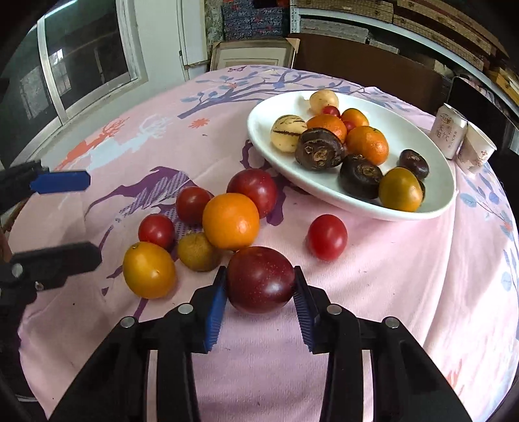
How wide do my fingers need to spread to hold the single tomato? 2.9 centimetres.
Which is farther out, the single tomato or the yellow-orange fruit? The single tomato.
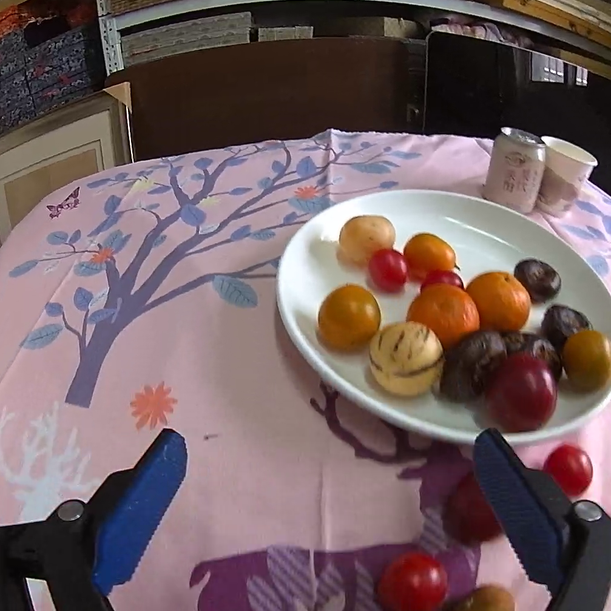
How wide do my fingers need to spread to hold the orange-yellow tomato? 3.8 centimetres.
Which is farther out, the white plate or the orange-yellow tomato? The white plate.
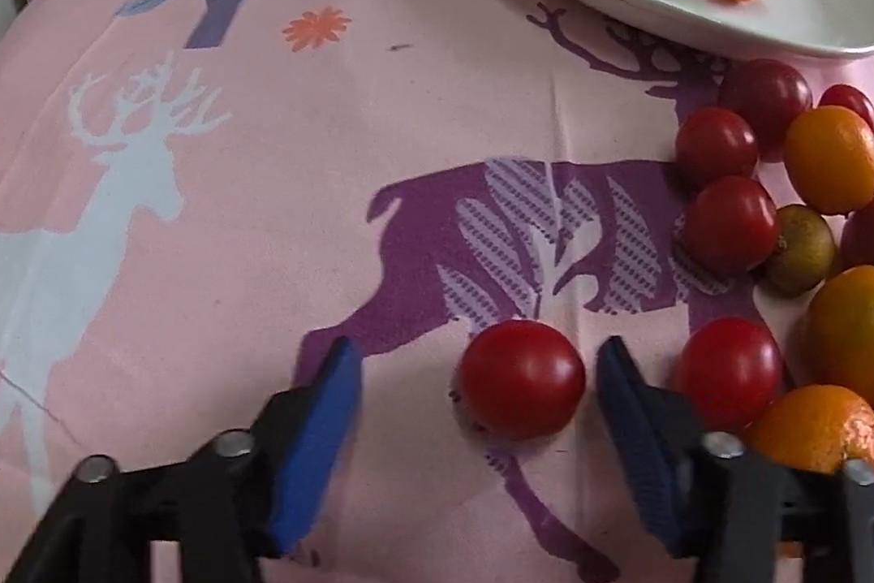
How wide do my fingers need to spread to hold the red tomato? 3.0 centimetres.
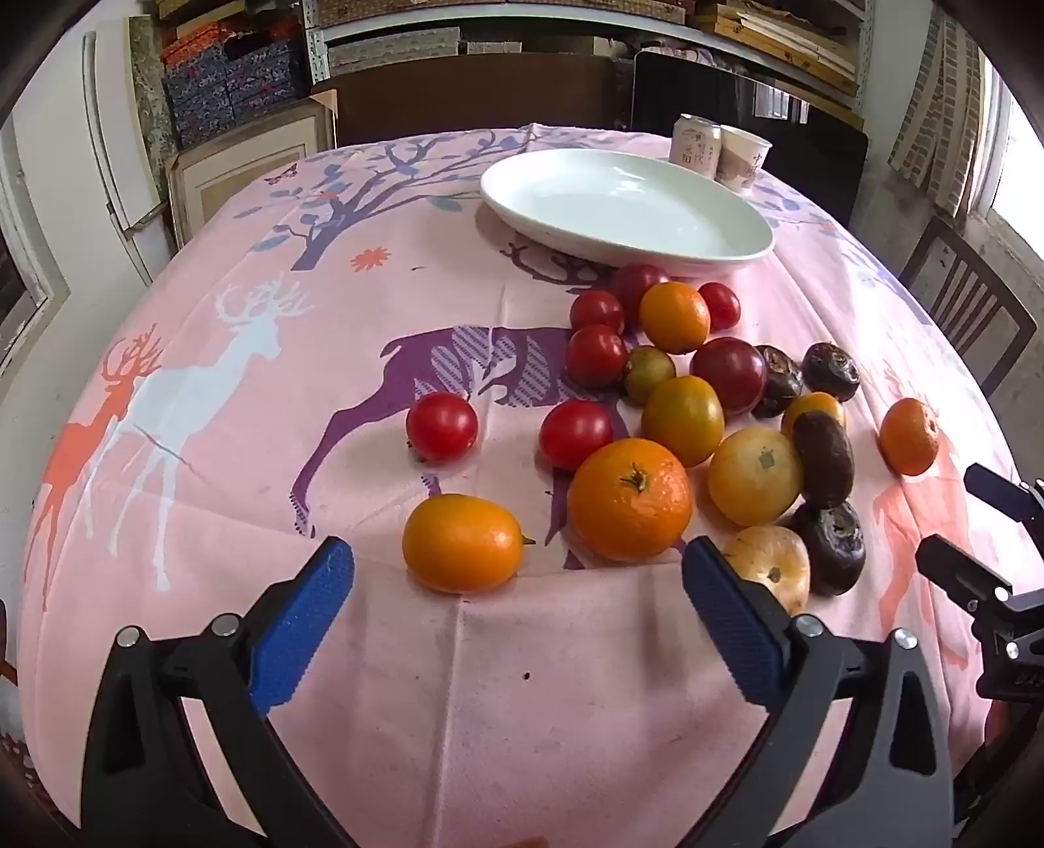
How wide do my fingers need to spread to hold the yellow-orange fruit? 4.0 centimetres.
